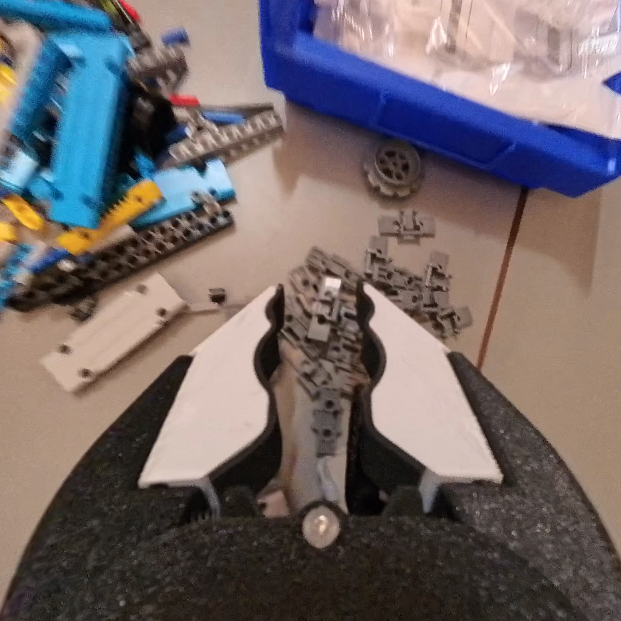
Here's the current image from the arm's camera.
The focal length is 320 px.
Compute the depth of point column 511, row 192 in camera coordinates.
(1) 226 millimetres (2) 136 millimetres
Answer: 1
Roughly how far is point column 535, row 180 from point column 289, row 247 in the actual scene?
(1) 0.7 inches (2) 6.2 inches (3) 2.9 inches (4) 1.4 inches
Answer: 2
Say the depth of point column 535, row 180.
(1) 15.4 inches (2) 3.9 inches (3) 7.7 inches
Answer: 3
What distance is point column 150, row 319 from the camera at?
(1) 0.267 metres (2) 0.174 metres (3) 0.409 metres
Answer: 2
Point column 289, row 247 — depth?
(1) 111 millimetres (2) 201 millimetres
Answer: 2
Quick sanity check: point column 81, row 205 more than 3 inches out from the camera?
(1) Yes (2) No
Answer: 1
